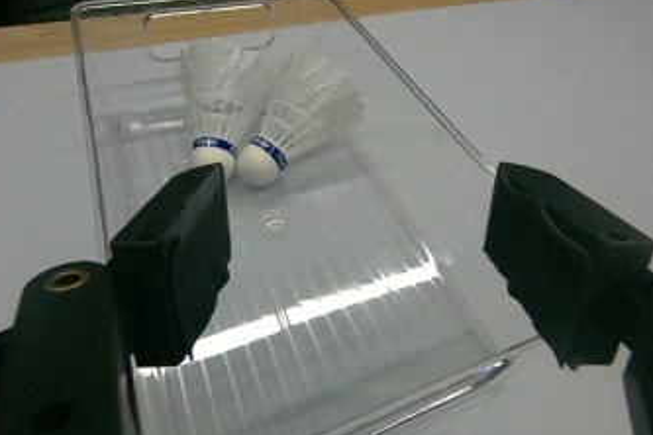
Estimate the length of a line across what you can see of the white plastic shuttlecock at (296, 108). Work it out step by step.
Actual span ≈ 6.6 cm
Edge pixels: (251, 139), (345, 75)
Apparent span = √((345 − 251)² + (139 − 75)²) = 114 px
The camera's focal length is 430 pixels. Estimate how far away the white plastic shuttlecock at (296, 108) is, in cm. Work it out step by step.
Distance from the camera = focal length × actual span / apparent span = 430 × 6.6 / 114 = 24.9 cm
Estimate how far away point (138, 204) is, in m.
0.25
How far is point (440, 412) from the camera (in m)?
0.19
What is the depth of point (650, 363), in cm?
6.5
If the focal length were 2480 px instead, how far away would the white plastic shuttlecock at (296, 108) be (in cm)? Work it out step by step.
Distance from the camera = focal length × actual span / apparent span = 2480 × 6.6 / 114 = 143.6 cm
